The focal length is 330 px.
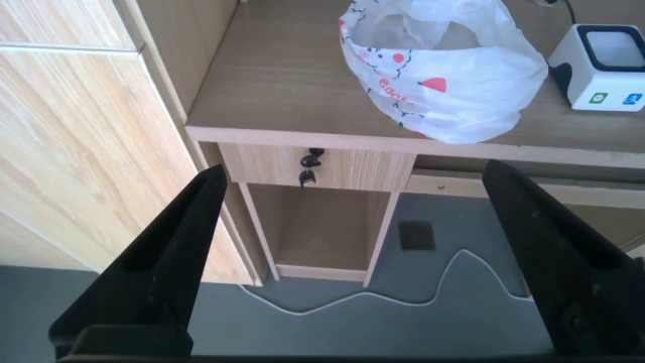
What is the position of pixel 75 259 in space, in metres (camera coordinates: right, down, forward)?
(-0.656, 0.178, 0.881)

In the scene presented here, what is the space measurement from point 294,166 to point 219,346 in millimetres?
682

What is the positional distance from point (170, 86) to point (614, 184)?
669 millimetres

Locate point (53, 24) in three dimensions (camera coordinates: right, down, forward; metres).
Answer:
(-0.273, -0.169, 0.336)

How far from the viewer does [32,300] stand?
978 millimetres

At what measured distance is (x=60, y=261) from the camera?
899mm

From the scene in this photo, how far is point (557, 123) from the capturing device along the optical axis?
46.5 cm

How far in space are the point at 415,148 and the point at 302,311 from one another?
0.72 m

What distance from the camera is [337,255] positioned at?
37.93 inches

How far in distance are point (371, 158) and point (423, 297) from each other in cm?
71.2

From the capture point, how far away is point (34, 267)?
1.02 metres

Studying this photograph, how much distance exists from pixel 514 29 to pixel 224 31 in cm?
46.0

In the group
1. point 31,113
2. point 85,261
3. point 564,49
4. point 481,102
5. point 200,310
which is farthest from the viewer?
point 200,310

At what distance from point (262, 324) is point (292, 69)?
0.76m

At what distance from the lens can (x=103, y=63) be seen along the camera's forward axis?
0.37 m

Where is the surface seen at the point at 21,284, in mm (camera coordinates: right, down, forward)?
(-904, 276, 1003)

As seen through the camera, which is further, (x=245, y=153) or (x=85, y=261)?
(x=85, y=261)

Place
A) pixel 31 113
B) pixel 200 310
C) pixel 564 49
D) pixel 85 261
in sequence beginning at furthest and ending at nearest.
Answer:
pixel 200 310
pixel 85 261
pixel 564 49
pixel 31 113

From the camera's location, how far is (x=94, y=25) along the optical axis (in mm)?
333

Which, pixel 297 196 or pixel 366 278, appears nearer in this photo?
pixel 366 278

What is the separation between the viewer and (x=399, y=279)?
107.5 cm

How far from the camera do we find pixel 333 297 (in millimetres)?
1035

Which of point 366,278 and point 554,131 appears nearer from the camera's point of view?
point 554,131
